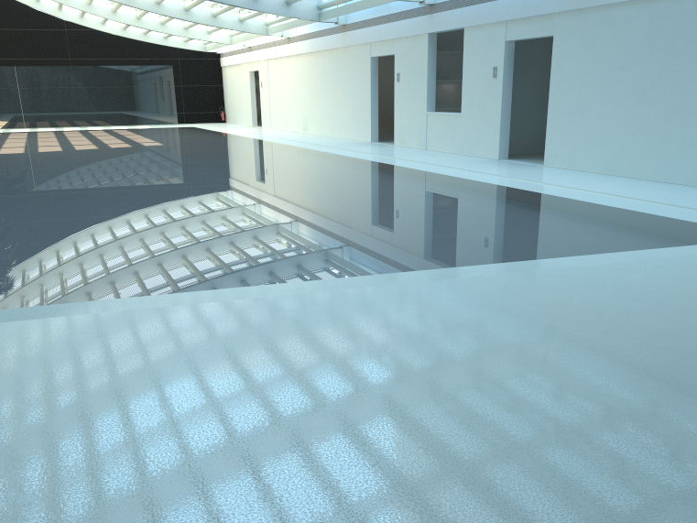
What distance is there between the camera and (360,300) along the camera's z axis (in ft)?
19.0

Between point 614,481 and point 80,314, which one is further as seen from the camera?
point 80,314

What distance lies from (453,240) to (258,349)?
418 centimetres

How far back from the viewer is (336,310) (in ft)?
18.2

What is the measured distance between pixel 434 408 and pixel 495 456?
0.59m

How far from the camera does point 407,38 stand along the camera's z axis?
2188cm

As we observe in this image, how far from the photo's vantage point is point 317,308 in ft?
18.4

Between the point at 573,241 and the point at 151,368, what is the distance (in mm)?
5231

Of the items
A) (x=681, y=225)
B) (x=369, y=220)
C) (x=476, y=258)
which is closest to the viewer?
(x=476, y=258)

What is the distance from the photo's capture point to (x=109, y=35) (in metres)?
41.4

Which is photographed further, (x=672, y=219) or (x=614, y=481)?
(x=672, y=219)

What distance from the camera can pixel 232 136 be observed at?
30.9 metres

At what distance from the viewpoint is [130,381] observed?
4157 mm

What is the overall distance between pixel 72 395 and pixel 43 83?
38644mm

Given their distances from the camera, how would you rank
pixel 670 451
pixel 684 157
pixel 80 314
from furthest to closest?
pixel 684 157
pixel 80 314
pixel 670 451

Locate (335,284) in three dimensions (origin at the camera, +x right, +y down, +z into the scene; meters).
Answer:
(-0.10, 0.18, 6.48)

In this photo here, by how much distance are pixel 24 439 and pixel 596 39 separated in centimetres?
1324

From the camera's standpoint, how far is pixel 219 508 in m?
2.77

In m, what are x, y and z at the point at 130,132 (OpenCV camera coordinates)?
(-9.09, -5.22, 35.42)

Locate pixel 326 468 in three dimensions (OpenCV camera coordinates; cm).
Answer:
(-9, 81, 308)

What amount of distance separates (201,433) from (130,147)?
75.4 ft

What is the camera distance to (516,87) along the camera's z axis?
1883cm

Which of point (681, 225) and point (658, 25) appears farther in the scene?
point (658, 25)
